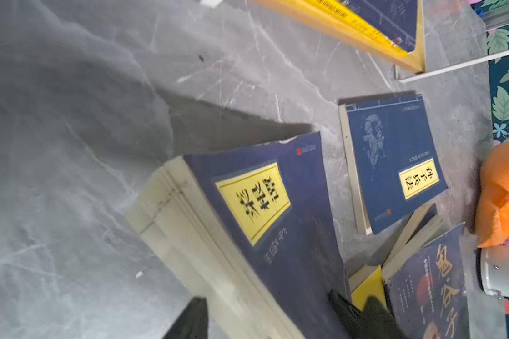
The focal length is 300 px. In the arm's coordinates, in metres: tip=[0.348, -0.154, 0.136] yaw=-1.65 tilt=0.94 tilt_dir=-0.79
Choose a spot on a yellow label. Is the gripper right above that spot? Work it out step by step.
Yellow label: at (418, 176)
Going straight down, the gripper lands at: (147, 264)
Gap right in the picture ~ 0.318 m
Gap up in the picture ~ 0.063 m
Picture right, in the arm's axes = (cos(yaw), sin(yaw)) = (cos(-1.65), sin(-1.65)) = (-0.079, -0.997)
Picture up, in the arm's axes = (-sin(yaw), cos(yaw)) = (0.997, -0.079)
Move = gap right * picture right + gap up * picture up = 0.318 * (-0.079, -0.997) + 0.063 * (0.997, -0.079) = (0.038, -0.322) m
Goal = tip + move = (0.348, -0.154) + (0.038, -0.322) = (0.386, -0.476) m
Length of the move = sqrt(0.038**2 + (-0.322)**2) = 0.324 m
Lined up (within 0.02 m)? 0.324 >= 0.02, so no
